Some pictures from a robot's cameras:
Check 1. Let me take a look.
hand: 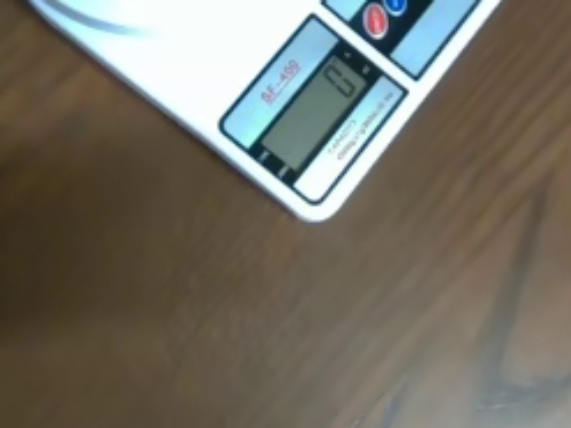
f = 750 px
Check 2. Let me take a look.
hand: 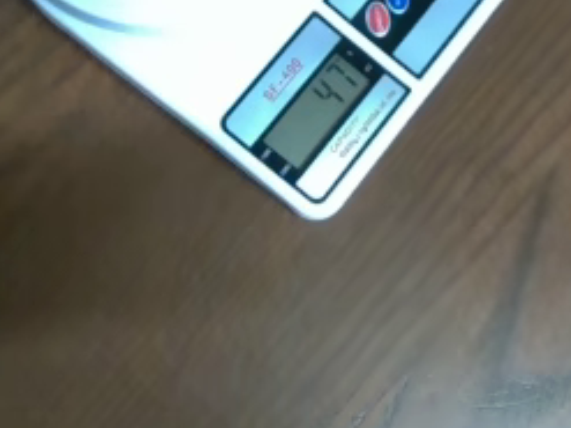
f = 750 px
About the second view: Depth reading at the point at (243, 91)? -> around 32.2 cm
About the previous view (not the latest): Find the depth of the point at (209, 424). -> around 31.6 cm
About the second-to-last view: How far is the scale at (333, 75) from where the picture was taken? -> around 32.9 cm
